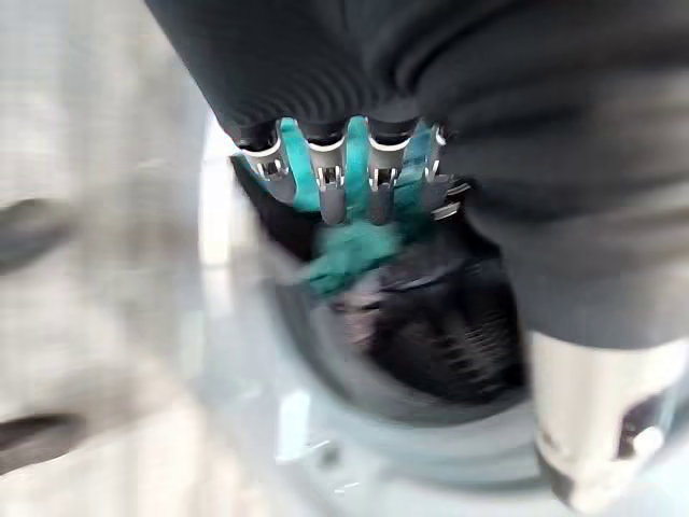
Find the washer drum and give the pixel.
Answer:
(432, 333)

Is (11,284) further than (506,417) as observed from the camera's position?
Yes

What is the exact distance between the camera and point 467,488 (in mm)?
186

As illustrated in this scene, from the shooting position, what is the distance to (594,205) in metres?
0.052

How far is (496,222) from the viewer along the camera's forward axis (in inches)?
2.57

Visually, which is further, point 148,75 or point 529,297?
point 148,75

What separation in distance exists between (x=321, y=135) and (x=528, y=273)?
0.243 feet

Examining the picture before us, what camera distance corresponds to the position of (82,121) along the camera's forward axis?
0.404m

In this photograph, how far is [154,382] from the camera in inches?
19.91

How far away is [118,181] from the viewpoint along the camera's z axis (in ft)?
1.434

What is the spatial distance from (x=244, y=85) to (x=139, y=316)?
50.3cm

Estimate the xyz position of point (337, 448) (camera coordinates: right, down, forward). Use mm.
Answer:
(-11, 128, 255)

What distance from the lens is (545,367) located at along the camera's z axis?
0.078m

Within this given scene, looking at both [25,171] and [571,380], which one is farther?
[25,171]

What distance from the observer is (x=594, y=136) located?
4.5 cm

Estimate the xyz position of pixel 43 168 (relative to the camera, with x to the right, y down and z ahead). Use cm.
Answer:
(-35.7, -12.8, 38.9)

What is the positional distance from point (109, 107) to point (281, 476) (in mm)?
471

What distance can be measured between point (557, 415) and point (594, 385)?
15 mm
